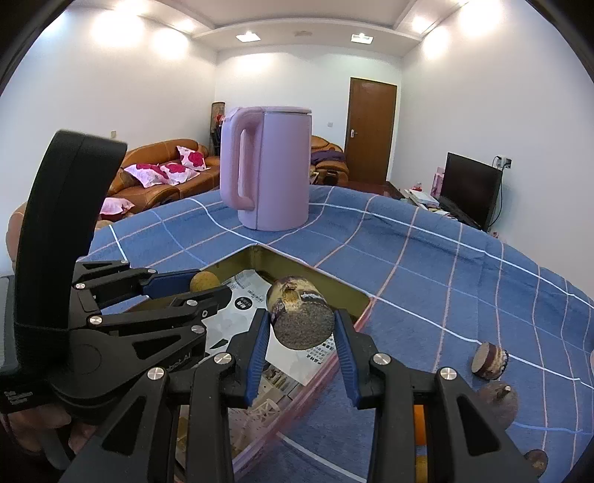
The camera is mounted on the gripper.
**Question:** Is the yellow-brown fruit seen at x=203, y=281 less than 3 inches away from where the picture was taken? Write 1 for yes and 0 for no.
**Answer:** 0

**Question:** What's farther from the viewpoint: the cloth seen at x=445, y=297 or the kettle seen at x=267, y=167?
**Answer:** My answer is the kettle.

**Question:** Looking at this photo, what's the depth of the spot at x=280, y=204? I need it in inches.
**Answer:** It's about 14.7 inches away.

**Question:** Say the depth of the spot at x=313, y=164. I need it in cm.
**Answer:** Roughly 315.8 centimeters from the viewpoint.

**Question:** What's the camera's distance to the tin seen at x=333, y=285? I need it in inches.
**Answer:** Somewhere near 8.3 inches.

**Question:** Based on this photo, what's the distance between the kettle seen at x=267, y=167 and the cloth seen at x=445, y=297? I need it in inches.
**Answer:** Somewhere around 12.7 inches.

